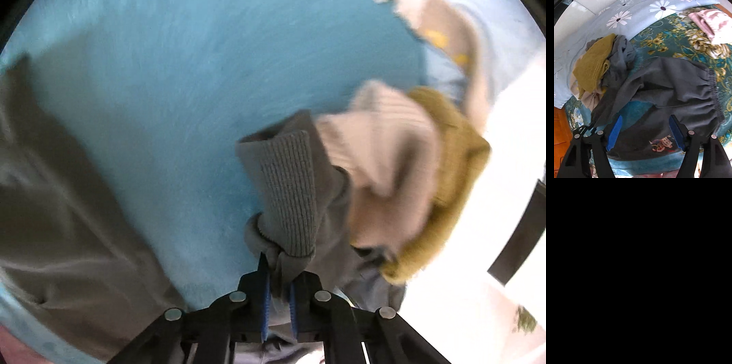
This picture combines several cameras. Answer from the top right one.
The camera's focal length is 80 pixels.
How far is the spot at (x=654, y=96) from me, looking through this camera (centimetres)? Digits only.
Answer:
28.0
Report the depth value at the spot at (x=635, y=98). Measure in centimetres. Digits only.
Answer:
30.5
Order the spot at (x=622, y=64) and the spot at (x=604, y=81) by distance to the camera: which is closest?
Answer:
spot at (x=622, y=64)
